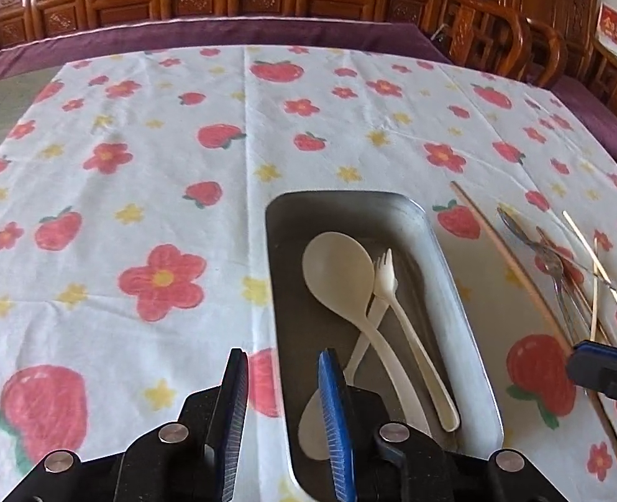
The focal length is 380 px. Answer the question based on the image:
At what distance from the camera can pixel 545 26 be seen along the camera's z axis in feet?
2.339

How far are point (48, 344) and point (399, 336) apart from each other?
0.864 ft

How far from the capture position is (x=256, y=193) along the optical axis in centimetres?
35.1

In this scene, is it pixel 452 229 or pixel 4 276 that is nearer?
pixel 4 276

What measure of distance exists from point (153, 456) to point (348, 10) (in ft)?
4.404

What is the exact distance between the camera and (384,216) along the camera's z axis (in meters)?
0.302

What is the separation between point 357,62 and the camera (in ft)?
1.931

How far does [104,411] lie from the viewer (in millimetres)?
208

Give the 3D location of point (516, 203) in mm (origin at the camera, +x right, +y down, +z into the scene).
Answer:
(242, -56, 397)

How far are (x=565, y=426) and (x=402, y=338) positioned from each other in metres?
0.164

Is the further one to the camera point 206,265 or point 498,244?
point 498,244

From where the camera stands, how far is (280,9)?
3.519 ft

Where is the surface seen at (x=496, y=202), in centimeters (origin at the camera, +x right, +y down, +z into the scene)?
(21.2, -5.6, 39.2)

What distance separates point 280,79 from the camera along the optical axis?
0.509 metres

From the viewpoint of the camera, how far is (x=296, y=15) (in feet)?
3.584

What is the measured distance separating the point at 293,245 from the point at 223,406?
223 mm

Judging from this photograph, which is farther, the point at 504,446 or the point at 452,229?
the point at 452,229
